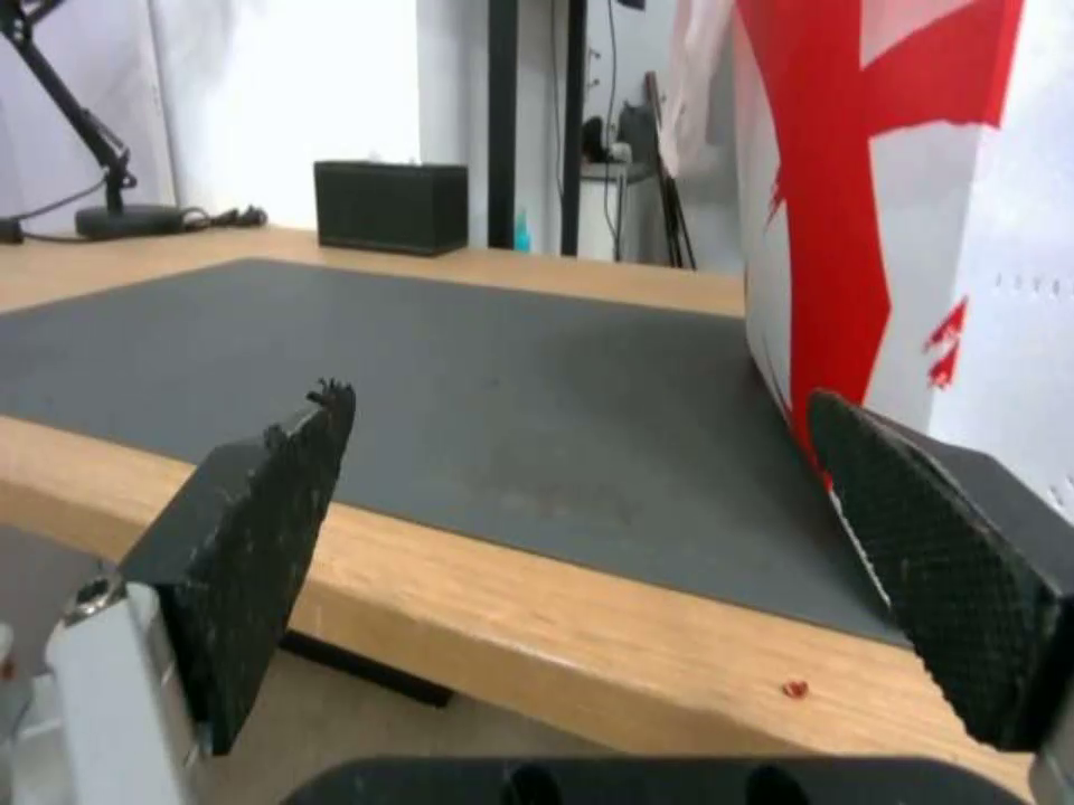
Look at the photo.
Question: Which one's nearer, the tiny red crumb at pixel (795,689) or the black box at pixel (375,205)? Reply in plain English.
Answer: The tiny red crumb at pixel (795,689) and the black box at pixel (375,205) differ in depth, and the closer of them is the tiny red crumb.

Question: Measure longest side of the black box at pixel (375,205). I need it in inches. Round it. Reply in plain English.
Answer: Along its longest axis, the black box at pixel (375,205) measures 9 in.

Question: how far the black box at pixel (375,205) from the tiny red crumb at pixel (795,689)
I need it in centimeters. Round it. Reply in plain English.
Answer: Going straight from the black box at pixel (375,205) to the tiny red crumb at pixel (795,689) covers 75 cm.

